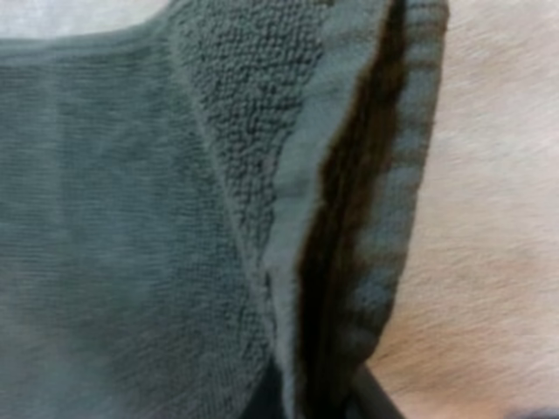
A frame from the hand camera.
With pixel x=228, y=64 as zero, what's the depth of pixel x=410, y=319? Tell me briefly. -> Looks like 3.9 centimetres.
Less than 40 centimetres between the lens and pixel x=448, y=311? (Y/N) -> Y
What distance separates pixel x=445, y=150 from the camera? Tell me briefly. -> About 19.5 centimetres.
